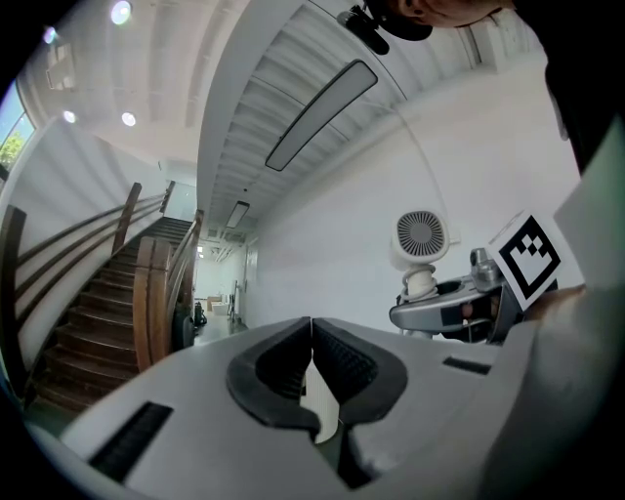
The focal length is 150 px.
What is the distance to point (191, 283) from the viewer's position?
2.094m

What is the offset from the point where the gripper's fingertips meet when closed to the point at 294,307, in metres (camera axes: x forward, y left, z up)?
(1.619, 0.227, -0.660)

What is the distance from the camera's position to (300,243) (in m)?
1.879

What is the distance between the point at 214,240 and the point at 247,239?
117.1 cm

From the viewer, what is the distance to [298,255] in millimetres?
1866

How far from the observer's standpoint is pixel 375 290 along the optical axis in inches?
39.47

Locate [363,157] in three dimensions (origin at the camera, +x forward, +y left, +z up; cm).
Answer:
(129.0, -51.5, 91.8)

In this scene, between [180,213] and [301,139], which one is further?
[180,213]

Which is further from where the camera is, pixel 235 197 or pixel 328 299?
pixel 235 197

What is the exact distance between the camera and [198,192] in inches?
77.25

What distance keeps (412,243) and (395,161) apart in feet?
4.148

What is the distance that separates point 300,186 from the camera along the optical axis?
219.0 cm

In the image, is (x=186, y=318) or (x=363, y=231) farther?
(x=186, y=318)

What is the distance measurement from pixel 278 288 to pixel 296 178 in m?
1.733

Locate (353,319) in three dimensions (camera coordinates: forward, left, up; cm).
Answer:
(108.8, -32.6, -56.6)

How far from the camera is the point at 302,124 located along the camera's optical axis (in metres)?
0.982

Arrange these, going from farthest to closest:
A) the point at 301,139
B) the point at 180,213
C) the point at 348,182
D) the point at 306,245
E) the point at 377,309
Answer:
the point at 180,213
the point at 306,245
the point at 348,182
the point at 301,139
the point at 377,309

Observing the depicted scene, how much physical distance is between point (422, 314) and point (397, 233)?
0.325ft

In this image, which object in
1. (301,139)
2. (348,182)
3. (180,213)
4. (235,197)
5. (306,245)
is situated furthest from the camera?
(180,213)

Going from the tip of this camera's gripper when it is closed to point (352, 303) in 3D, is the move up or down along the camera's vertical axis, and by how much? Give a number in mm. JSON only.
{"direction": "down", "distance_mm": 385}

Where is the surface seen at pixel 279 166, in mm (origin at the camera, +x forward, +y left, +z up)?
(1434, 347, 887)

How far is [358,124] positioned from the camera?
50.55 inches

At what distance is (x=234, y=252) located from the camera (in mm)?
4515

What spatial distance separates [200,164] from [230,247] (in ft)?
10.851

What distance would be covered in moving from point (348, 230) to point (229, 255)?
447.5 cm

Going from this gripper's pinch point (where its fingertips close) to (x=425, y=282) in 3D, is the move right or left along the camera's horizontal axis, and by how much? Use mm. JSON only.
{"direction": "right", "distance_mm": 130}

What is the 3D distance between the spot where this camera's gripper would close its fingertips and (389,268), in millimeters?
997
